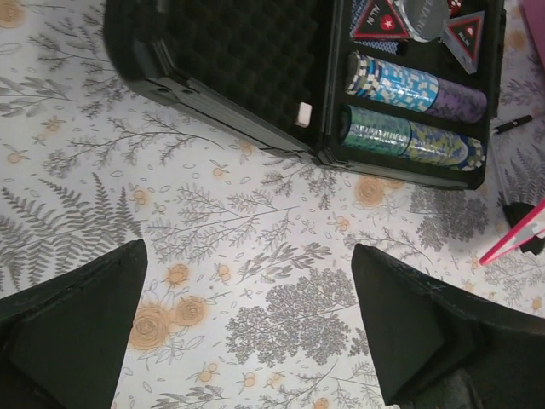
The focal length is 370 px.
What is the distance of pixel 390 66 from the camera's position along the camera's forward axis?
35.6 cm

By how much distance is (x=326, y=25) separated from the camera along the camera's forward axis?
346mm

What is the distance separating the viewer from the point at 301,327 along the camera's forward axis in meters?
0.40

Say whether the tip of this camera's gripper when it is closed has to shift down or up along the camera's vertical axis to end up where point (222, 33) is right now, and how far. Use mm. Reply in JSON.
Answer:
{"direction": "up", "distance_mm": 128}

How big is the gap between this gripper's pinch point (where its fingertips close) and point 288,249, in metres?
0.24

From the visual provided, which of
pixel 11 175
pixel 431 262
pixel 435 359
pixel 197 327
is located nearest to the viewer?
pixel 435 359

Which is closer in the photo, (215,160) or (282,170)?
(215,160)

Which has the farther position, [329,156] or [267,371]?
[267,371]

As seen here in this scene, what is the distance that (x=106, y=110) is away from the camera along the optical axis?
0.32 m

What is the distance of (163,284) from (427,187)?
0.32m

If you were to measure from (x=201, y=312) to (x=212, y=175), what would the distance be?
13.4 cm

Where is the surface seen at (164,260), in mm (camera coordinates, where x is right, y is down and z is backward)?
(-103, 53, -343)

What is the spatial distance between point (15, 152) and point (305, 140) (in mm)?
252

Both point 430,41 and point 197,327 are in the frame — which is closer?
point 197,327

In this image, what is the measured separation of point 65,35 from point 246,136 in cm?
18.5

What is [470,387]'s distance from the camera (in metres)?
0.07

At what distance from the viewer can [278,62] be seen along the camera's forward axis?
299mm

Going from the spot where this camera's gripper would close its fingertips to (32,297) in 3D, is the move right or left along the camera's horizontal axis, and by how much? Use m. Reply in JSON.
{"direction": "left", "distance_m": 0.048}

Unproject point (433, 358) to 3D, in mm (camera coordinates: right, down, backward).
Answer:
(36, 34, -82)

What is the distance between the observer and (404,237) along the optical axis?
446 mm

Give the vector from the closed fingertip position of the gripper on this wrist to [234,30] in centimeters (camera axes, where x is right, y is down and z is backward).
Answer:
(-1.6, -13.6, -9.4)

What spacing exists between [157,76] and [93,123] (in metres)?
0.18

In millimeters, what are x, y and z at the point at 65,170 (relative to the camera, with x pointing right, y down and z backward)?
(-182, -30, -311)

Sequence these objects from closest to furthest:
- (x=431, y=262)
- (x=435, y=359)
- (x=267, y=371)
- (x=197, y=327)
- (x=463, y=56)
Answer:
(x=435, y=359) < (x=197, y=327) < (x=267, y=371) < (x=463, y=56) < (x=431, y=262)

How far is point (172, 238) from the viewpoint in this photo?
0.35 m

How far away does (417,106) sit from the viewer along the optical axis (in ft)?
1.24

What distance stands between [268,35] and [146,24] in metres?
0.14
